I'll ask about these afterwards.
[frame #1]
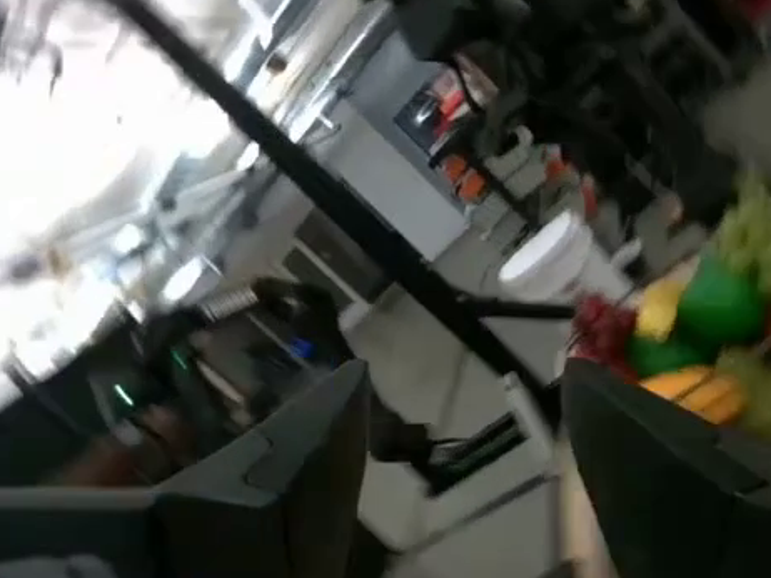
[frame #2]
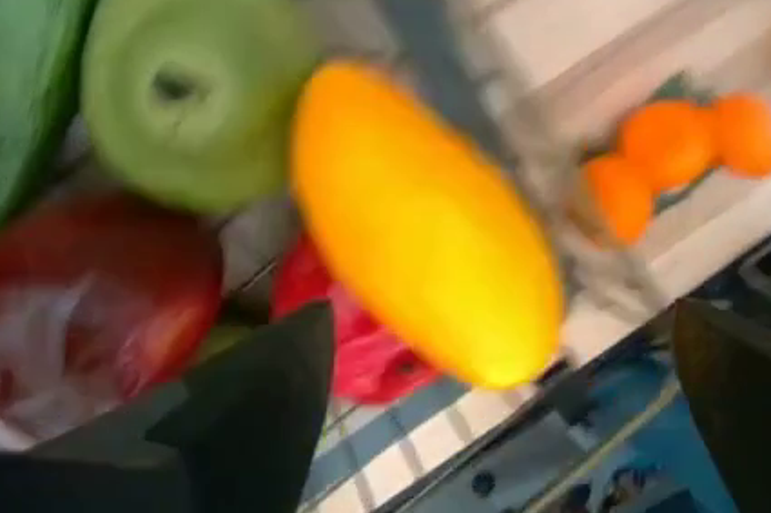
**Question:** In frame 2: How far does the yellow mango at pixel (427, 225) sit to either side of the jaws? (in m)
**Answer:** 0.016 left

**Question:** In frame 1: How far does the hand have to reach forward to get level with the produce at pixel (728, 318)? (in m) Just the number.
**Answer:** 0.325

